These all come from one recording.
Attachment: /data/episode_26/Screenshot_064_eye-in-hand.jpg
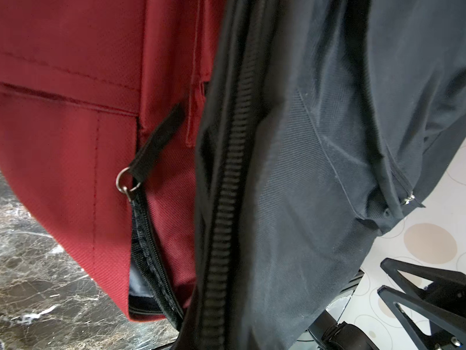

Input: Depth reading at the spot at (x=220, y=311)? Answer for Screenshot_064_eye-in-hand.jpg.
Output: About 0.065 meters
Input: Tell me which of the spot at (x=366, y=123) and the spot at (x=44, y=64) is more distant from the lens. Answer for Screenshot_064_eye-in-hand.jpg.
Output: The spot at (x=366, y=123)
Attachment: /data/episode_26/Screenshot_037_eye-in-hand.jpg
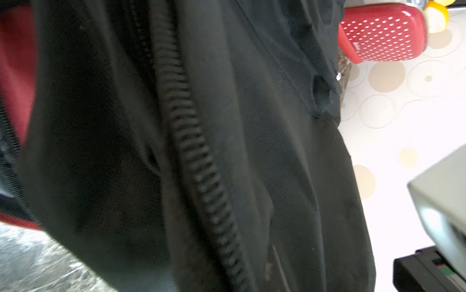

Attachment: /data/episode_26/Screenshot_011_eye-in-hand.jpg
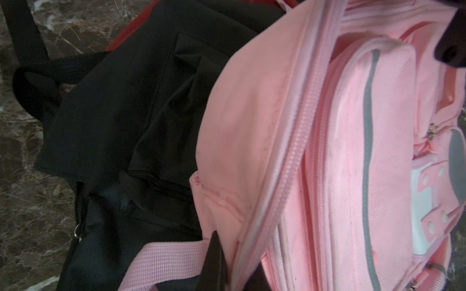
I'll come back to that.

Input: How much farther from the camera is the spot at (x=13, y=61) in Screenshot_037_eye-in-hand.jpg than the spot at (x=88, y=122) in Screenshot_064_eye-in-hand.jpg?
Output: 0.056 meters
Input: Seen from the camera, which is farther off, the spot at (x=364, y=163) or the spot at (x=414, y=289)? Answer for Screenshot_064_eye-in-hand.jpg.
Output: The spot at (x=414, y=289)
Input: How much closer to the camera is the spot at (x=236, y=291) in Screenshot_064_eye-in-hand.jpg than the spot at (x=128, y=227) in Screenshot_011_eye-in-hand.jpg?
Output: 0.093 meters
